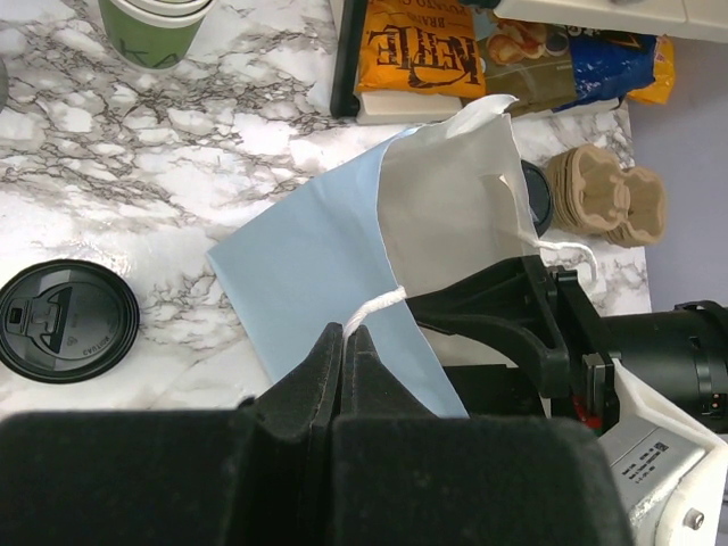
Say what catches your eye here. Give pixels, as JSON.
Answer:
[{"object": "light blue paper bag", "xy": [313, 267]}]

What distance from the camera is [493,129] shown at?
0.832 feet

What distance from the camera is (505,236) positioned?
0.923 feet

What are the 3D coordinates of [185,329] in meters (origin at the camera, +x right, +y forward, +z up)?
(-0.162, 0.397, -0.045)

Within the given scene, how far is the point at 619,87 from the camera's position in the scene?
2.072 ft

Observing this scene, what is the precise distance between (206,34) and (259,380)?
335 millimetres

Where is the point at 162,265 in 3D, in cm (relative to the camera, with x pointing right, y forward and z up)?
(-18.1, 39.1, 1.1)

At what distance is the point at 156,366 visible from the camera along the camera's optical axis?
1.256 feet

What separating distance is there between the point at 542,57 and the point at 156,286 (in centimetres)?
52.6

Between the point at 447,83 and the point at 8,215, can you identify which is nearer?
the point at 8,215

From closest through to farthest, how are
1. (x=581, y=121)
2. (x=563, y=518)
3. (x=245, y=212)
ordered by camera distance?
(x=563, y=518) → (x=245, y=212) → (x=581, y=121)

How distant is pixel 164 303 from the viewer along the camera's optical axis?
39.0 centimetres

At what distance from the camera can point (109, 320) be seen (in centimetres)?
34.9

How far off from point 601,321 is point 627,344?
0.049 ft

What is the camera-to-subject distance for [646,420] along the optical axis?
0.155m

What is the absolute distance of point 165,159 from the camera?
0.398m

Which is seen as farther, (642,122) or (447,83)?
(642,122)

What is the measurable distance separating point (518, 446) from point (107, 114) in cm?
44.4
